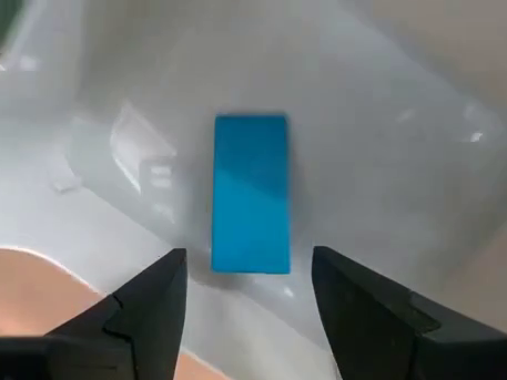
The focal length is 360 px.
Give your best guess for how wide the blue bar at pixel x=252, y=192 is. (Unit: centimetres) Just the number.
2.9

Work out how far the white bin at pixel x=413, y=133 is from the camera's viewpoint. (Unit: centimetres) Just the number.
14.6

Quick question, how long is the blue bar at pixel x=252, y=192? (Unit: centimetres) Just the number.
6.2

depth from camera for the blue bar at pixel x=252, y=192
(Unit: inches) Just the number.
5.4

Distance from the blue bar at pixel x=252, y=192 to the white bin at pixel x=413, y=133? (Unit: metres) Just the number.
0.071

